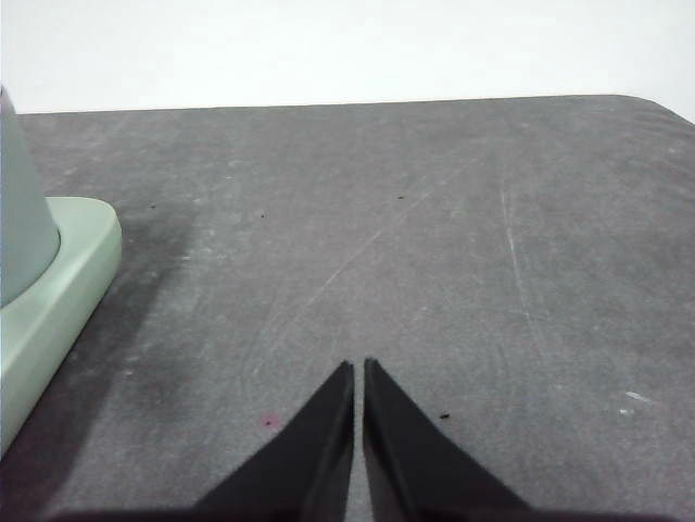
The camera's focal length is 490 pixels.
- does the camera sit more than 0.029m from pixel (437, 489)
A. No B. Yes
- B. Yes
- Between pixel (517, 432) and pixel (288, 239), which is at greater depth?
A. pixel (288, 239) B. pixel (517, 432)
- A. pixel (288, 239)
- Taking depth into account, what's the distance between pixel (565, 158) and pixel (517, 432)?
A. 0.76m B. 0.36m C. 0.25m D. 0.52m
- B. 0.36m
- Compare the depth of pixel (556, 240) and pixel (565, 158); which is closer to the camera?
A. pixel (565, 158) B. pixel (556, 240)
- B. pixel (556, 240)
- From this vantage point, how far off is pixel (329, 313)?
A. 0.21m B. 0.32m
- B. 0.32m
